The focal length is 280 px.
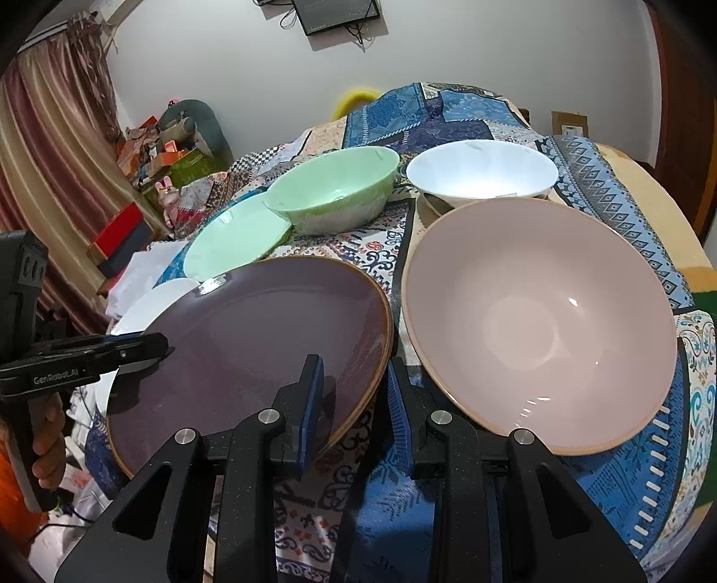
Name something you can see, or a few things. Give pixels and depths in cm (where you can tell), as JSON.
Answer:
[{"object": "white bowl", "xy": [482, 173], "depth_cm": 25.6}, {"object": "wide pink bowl", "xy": [538, 323], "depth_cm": 14.5}, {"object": "table", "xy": [637, 180]}]

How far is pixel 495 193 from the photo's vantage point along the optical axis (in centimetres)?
24.7

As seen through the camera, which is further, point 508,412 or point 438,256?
point 438,256

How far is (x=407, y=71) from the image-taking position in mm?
1086

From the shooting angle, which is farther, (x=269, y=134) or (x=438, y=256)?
(x=269, y=134)

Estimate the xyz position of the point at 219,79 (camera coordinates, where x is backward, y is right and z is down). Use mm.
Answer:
(-1161, -811, -1345)

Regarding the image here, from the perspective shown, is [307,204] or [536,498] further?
[307,204]

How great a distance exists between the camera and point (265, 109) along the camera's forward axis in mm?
1338

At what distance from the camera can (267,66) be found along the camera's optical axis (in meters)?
1.117

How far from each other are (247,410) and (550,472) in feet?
0.436

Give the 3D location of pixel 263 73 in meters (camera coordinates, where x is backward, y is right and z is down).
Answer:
(-1.151, -0.508, -1.300)

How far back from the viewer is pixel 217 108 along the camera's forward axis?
4.333 ft

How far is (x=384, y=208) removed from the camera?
27.4cm

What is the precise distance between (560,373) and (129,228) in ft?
4.268

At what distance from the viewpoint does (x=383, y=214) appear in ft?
0.873

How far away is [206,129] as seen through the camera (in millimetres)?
1309

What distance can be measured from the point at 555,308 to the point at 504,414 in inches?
3.42

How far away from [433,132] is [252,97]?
1.428 meters
